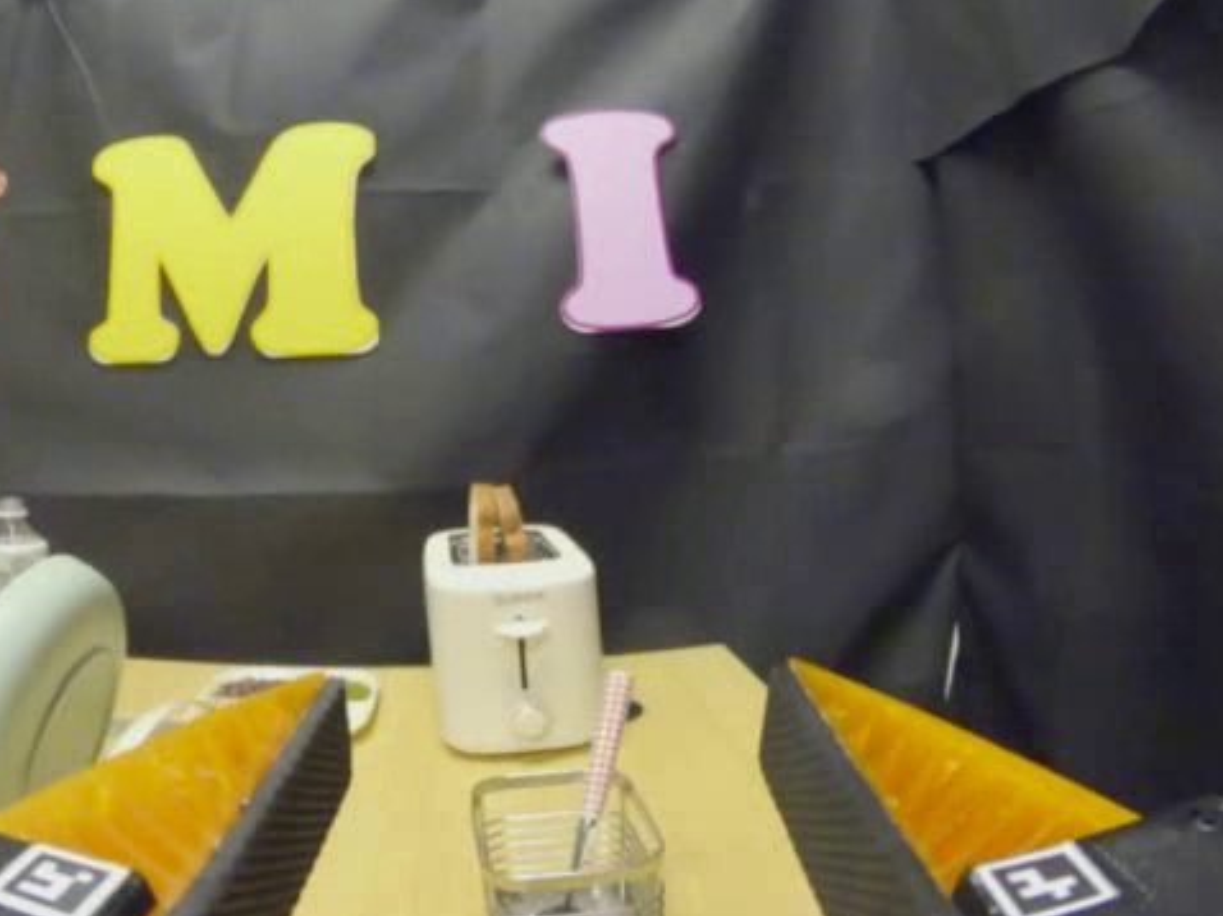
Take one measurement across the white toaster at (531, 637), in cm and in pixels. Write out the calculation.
Real size ≈ 11.8 cm
Opposite edges: (431, 645), (600, 632)
Size in the image = sqrt((600 - 431)^2 + (645 - 632)^2) = 169 px
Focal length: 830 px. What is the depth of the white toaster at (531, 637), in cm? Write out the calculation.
Distance = focal length * real size / size in the image = 830 * 11.8 / 169 = 58.0 cm
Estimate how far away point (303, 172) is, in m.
0.92
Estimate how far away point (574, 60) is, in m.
0.97
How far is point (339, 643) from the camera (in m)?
0.86
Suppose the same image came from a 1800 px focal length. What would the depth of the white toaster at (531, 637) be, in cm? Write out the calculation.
Distance = focal length * real size / size in the image = 1800 * 11.8 / 169 = 125.7 cm
